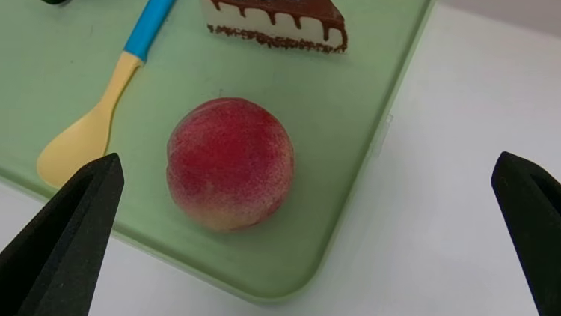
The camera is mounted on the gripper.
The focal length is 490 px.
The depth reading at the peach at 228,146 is 243 millimeters.
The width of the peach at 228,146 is 67 millimeters.
